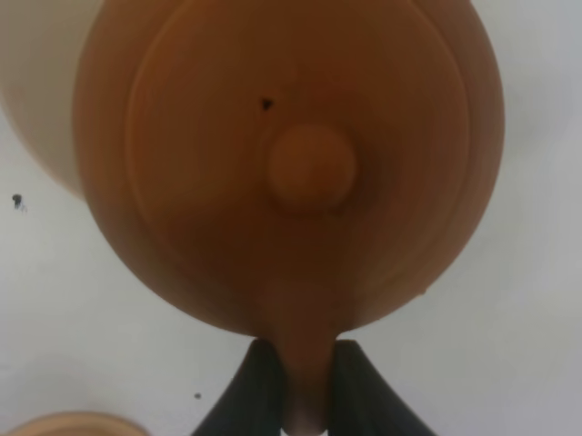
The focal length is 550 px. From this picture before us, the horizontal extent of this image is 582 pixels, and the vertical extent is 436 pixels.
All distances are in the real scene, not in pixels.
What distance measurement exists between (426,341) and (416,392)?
0.087 ft

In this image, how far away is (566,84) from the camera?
20.7 cm

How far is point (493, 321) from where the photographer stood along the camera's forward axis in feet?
0.79

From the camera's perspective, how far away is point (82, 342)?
0.20 metres

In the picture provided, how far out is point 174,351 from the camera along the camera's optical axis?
0.21 meters

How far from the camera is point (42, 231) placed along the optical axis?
0.18m

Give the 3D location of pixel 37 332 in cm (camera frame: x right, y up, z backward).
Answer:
(-8.6, -4.0, -19.2)

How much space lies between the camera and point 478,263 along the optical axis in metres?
0.23

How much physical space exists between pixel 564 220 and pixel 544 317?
46 millimetres

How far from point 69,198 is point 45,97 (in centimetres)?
3.4

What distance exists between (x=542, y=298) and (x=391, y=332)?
7.0 centimetres

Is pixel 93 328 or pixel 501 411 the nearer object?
pixel 93 328

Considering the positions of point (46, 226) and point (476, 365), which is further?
point (476, 365)

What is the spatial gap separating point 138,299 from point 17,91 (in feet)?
0.26

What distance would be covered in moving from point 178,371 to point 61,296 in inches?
2.06

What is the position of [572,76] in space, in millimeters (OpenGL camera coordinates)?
(105, 52, -206)

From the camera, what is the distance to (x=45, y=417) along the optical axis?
20.4 centimetres

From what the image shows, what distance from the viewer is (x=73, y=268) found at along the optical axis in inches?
7.35

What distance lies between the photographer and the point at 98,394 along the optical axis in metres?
0.21

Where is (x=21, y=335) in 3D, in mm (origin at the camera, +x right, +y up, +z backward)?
(-91, -41, -191)
